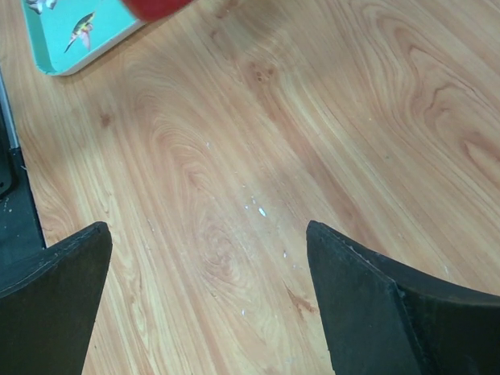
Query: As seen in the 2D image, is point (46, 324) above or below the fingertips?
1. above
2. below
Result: 2
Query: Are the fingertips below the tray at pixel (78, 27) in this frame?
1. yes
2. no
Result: 1
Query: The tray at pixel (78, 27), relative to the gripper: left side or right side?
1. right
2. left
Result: 2
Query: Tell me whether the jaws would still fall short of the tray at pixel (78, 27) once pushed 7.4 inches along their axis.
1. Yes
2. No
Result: 1
